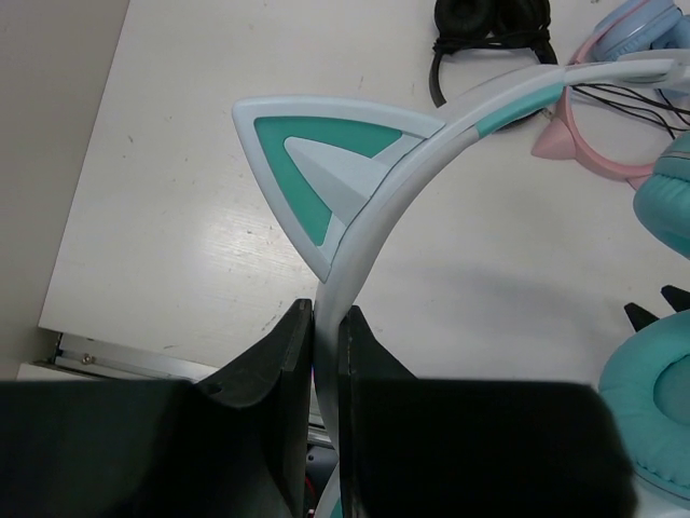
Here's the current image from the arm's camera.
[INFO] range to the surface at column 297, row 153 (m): 0.11
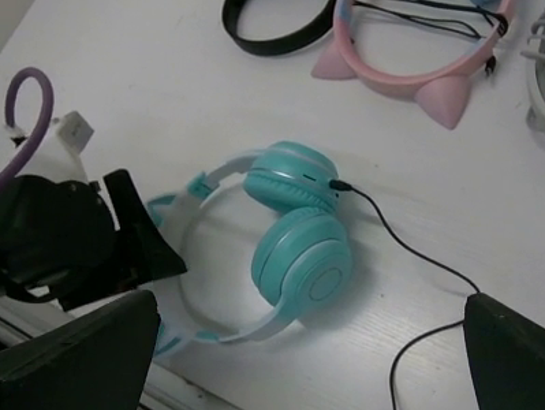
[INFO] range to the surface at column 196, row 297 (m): 0.53
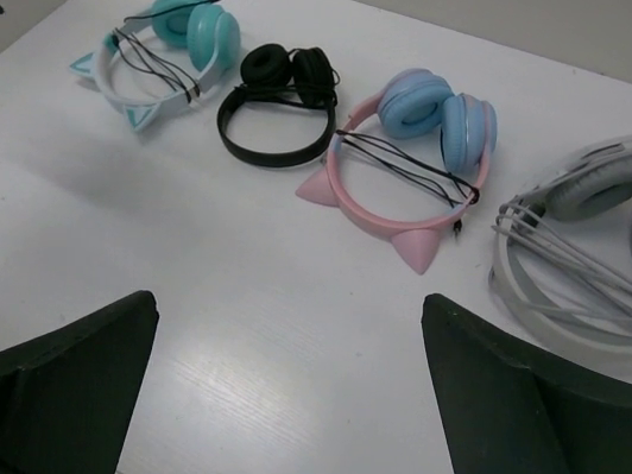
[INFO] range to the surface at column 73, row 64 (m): 0.63
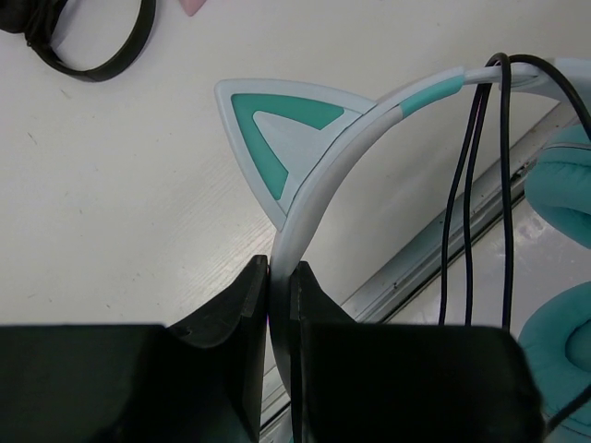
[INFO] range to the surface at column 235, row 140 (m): 0.12
